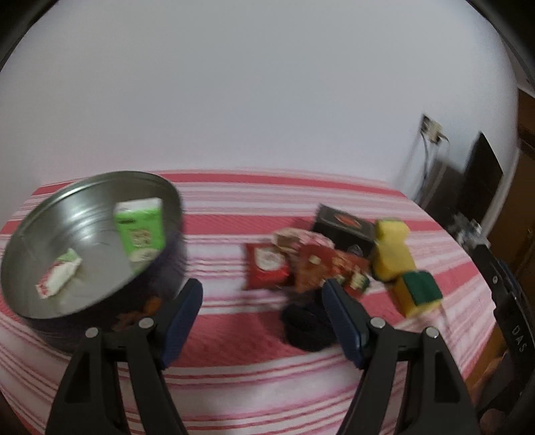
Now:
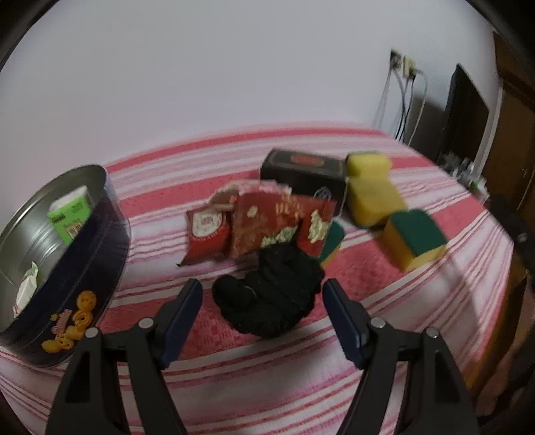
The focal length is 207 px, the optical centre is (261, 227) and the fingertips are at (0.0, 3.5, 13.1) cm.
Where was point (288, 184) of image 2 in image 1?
[330, 238]
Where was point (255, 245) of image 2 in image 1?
[316, 285]
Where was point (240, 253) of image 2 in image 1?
[305, 289]
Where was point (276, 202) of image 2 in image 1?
[332, 256]
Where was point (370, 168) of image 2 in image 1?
[393, 233]
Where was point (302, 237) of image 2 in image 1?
[345, 284]
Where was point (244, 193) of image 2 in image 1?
[307, 243]
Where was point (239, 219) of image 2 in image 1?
[303, 262]
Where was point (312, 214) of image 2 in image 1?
[355, 268]
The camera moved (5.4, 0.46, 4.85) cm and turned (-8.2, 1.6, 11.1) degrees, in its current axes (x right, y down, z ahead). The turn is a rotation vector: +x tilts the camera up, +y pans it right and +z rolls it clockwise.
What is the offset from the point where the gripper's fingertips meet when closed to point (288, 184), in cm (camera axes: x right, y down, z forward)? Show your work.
Match in image 1: (330, 238)
Lens distortion: too large to triangulate
Depth: about 21.3 cm
Right of the camera: about 2.8 cm
Down from the camera: about -4.6 cm
From the fingertips = (right, down, depth) - fingertips = (2.8, -4.6, 21.3) - (0.0, 3.5, 13.1) = (2.8, -8.1, 8.2) cm
Is that point where the fingertips would close? no
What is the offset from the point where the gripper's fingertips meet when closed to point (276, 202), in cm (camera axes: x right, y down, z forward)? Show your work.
Match in image 1: (332, 256)
Lens distortion: too large to triangulate
Depth: about 14.7 cm
Right of the camera = (x - centre x) * depth / focal length = (276 - 261) * 14.7 / 207 = 1.1 cm
Down from the camera = (y - centre y) * depth / focal length = (202 - 227) * 14.7 / 207 = -1.8 cm
From the fingertips = (right, down, depth) - fingertips = (1.1, -1.8, 14.7) - (0.0, 3.5, 13.1) = (1.1, -5.3, 1.6) cm
Is that point where the fingertips would close? no
